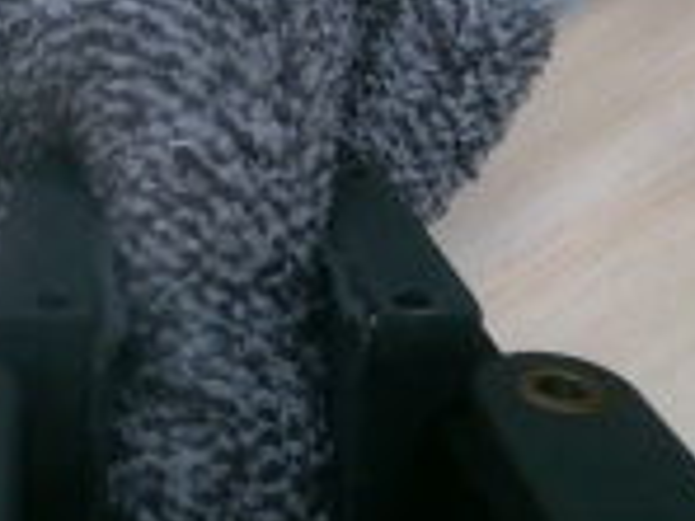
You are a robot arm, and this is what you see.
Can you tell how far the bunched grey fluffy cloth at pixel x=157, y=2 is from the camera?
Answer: Maybe 7.4 cm.
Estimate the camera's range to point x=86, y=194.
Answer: It's about 7.6 cm away.
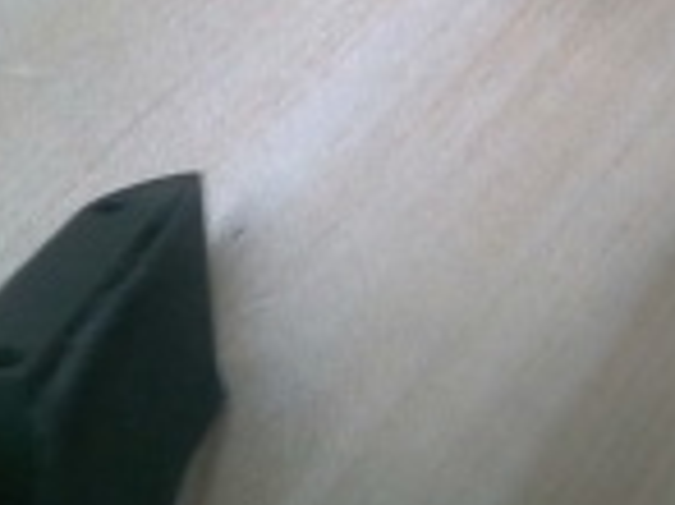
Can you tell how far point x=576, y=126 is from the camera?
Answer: Maybe 11.5 cm.
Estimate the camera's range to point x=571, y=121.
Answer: It's about 11.5 cm away.
